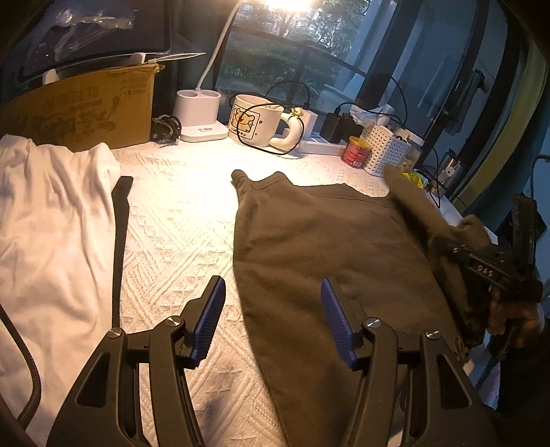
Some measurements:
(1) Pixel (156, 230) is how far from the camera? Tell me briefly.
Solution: The distance between the lens and pixel (156, 230) is 17.9 centimeters.
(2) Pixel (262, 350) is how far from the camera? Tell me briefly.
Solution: The distance between the lens and pixel (262, 350) is 13.2 centimeters.
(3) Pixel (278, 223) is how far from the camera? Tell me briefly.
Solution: The distance between the lens and pixel (278, 223) is 22.0 centimeters.
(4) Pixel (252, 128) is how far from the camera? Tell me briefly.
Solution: The distance between the lens and pixel (252, 128) is 34.3 centimeters.
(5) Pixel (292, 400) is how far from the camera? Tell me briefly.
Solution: The distance between the lens and pixel (292, 400) is 10.3 centimeters.
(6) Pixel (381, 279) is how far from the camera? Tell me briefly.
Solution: The distance between the lens and pixel (381, 279) is 21.3 centimeters.
